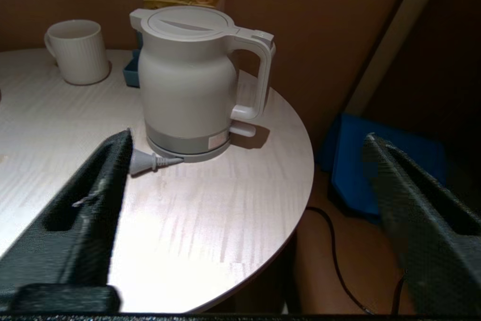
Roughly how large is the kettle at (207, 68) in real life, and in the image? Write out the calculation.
Actual size ~ 20.0 cm
Opposite edges: (199, 7), (219, 153)
Apparent size = sqrt((219 - 199)**2 + (153 - 7)**2) = 147 px
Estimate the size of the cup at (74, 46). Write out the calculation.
Actual size ~ 12.7 cm
Opposite edges: (69, 20), (83, 84)
Apparent size = sqrt((83 - 69)**2 + (84 - 20)**2) = 66 px
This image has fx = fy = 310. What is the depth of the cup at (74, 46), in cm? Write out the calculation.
Depth = focal length * actual size / apparent size = 310 * 12.7 / 66 = 59.7 cm
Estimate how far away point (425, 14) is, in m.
0.629
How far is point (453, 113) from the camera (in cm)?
77.3
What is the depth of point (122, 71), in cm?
64.2
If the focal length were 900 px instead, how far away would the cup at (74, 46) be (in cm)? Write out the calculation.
Depth = focal length * actual size / apparent size = 900 * 12.7 / 66 = 173.2 cm
